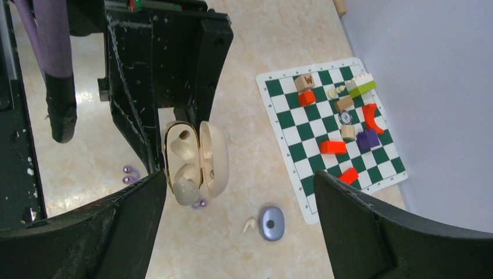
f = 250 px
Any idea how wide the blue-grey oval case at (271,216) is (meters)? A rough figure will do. Roughly 0.05m.
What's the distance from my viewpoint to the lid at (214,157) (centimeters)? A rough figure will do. The camera is 16cm from the lid at (214,157).
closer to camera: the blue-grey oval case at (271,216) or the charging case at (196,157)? The charging case is closer to the camera.
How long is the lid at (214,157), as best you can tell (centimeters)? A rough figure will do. That's around 5cm.
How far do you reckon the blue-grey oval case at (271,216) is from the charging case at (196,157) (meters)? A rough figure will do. I get 0.32m.
